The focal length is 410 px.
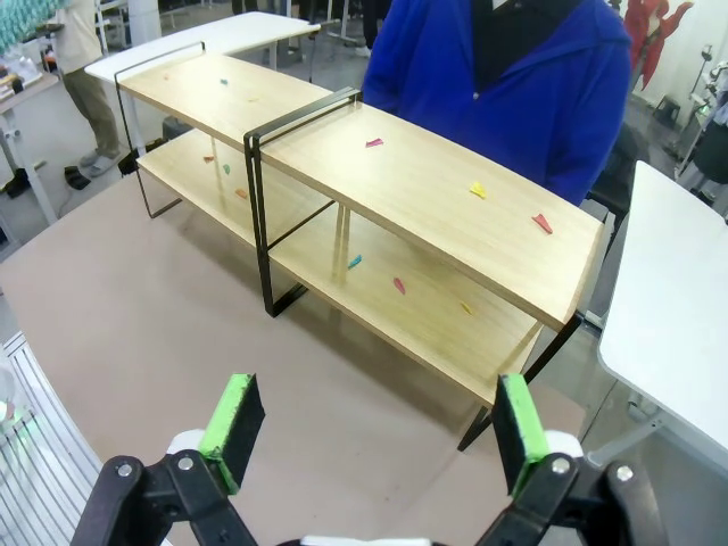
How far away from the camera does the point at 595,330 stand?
5.771 feet

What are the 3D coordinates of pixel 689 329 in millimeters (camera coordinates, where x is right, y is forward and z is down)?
(834, 817, 124)

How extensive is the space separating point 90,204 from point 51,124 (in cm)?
296.0

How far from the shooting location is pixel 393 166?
1.557 ft

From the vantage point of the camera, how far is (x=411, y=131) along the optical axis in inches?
21.20

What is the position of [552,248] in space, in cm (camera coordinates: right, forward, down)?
(20.3, 41.5, -3.5)

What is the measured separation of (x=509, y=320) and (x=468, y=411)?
17.8 centimetres

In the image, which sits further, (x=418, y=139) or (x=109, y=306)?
(x=109, y=306)

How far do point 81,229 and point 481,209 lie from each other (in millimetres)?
895

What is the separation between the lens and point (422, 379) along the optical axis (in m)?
0.674

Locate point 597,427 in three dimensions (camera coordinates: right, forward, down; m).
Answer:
(0.953, 1.424, 0.599)

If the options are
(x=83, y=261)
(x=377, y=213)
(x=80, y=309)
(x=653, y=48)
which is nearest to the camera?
(x=377, y=213)

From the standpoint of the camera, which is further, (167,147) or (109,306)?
(167,147)

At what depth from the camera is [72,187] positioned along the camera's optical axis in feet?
6.751

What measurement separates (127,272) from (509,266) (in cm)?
72.9

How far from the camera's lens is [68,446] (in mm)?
628

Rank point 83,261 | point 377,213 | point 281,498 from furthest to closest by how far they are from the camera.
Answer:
point 83,261 > point 281,498 > point 377,213

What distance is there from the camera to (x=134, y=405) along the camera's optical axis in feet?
1.904

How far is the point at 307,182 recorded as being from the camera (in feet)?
1.496

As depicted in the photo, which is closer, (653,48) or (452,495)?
(452,495)

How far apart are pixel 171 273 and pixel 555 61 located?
0.798 meters

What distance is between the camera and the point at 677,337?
2.608 ft

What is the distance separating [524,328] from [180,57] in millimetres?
803
